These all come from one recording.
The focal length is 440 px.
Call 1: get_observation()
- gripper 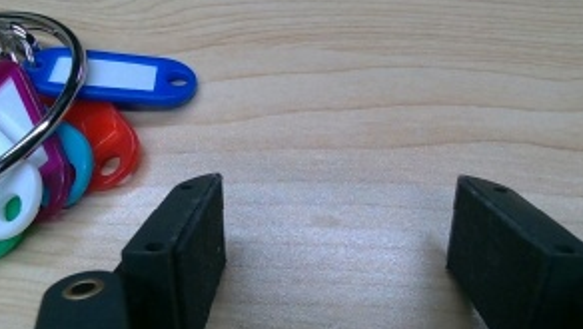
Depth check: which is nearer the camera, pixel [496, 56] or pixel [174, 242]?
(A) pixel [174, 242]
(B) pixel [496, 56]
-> A
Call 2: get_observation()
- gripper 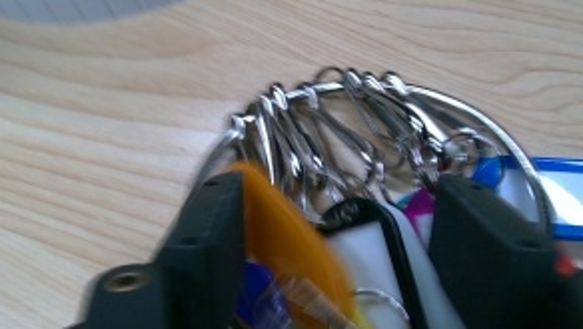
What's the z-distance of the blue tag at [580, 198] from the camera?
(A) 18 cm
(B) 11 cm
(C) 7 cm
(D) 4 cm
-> B
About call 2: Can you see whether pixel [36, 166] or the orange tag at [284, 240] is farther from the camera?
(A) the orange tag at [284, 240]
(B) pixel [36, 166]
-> B
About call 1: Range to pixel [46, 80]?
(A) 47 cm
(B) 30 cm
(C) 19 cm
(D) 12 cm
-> D
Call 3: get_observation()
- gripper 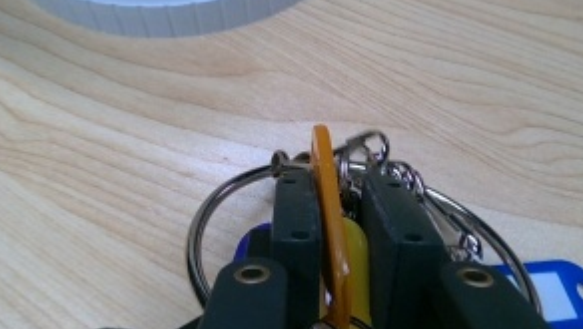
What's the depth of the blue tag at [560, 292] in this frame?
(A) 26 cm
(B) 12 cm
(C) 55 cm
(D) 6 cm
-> B
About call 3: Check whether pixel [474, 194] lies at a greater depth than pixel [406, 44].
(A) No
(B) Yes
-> A
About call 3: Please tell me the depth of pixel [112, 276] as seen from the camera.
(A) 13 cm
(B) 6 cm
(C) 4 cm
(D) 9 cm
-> A
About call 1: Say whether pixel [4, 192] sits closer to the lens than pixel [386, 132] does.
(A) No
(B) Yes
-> B
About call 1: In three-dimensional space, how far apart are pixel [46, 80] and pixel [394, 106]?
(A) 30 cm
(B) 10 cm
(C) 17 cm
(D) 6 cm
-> B
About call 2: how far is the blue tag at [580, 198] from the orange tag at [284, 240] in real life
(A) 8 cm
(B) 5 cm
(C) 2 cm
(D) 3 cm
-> A
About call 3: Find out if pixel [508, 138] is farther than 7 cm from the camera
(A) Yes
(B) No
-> A
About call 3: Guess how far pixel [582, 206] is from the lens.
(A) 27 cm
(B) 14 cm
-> B
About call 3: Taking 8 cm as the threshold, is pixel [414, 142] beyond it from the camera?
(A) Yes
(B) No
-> A
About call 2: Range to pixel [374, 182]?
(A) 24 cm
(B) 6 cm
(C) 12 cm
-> C
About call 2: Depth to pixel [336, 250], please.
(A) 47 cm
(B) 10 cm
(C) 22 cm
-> B
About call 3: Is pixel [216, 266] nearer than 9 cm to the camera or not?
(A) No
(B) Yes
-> A
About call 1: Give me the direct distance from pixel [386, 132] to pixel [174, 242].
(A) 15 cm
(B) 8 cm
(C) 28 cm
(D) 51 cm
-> B
